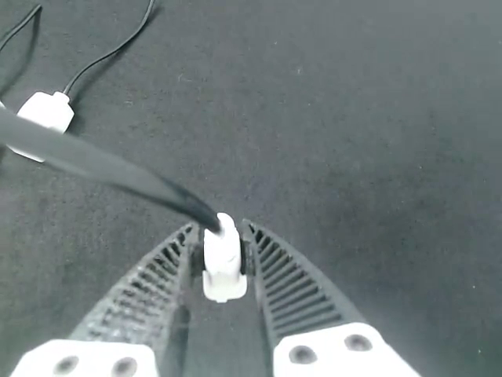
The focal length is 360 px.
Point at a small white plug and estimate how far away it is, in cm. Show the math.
Pixel: (223, 263)
Endpoints: (204, 258), (241, 258)
Size in the image = 241 - 204 = 37 px
Real size ≈ 1.2 cm
Depth = focal length · real size / size in the image = 360 · 1.2 / 37 = 11.7 cm
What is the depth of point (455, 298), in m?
0.23
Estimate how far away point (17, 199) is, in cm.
25.5
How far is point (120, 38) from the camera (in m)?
0.32
